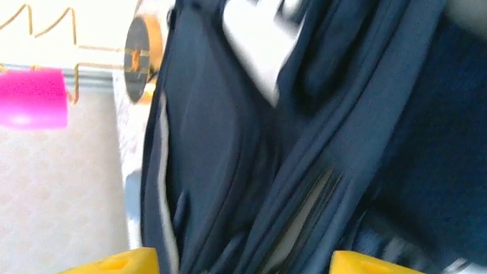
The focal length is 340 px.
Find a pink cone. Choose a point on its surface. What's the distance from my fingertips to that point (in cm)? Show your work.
Where the fingertips would meet: pixel (245, 267), depth ≈ 9.3 cm
Pink cone: pixel (22, 98), depth ≈ 42.8 cm
Forward = object depth − fingertip depth = 42.8 − 9.3 = 33.5 cm
Right of the fingertips ≈ -28.0 cm
Down from the fingertips ≈ -8.3 cm
Straight-line distance = √(forward² + right² + down²) = √(33.5² + (-28.0)² + (-8.3)²) = 44.4 cm
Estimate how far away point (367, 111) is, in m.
0.111
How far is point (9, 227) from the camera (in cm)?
67.9
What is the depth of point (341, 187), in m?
0.119
